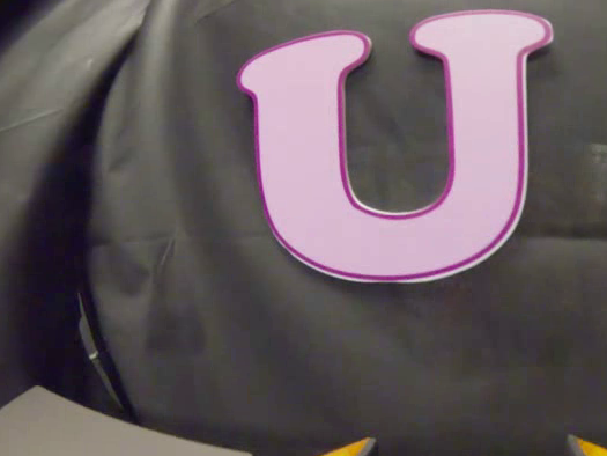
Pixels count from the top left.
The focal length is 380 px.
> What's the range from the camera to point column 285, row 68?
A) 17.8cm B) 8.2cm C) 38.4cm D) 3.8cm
C) 38.4cm
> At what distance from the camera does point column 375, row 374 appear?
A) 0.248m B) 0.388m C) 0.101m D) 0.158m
B) 0.388m
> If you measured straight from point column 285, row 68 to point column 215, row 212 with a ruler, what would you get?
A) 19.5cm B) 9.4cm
A) 19.5cm
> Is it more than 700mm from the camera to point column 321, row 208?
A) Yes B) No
B) No
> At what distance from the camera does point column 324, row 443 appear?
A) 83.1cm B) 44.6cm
B) 44.6cm
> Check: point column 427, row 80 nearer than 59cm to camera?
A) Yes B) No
A) Yes
